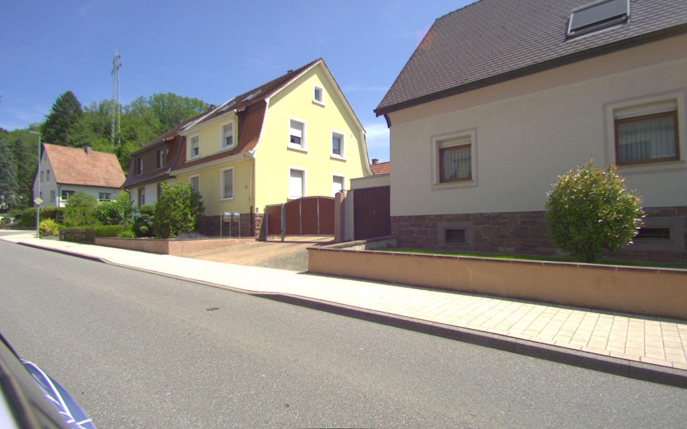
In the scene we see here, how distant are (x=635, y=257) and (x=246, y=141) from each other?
15.4m

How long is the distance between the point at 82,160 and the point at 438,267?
194ft

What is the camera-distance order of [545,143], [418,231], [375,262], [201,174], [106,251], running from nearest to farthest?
[375,262], [545,143], [418,231], [106,251], [201,174]

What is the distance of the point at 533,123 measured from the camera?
357 inches

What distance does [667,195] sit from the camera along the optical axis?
737 cm

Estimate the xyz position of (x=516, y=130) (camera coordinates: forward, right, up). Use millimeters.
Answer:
(9279, 4641, 2100)

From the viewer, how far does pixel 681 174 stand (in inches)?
284

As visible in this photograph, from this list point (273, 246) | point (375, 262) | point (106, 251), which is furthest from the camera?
point (106, 251)

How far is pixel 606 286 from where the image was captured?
507cm

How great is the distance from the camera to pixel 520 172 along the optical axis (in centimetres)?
923

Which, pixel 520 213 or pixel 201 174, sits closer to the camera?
pixel 520 213

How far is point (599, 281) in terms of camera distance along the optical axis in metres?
5.15

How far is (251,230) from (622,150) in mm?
14058

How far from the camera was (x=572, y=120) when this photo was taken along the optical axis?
8490 mm

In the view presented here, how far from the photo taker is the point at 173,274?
9514 millimetres

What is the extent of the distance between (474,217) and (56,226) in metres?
33.5

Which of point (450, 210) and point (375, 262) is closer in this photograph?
point (375, 262)

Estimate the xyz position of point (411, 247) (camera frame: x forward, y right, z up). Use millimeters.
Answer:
(11296, 2326, -1050)

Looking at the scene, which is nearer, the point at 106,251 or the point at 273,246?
the point at 273,246

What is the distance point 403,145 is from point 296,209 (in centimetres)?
624

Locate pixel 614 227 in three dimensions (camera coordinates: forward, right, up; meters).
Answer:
(5.92, 4.59, -0.23)

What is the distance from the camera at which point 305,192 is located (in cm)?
1959

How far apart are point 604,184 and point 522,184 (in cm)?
318
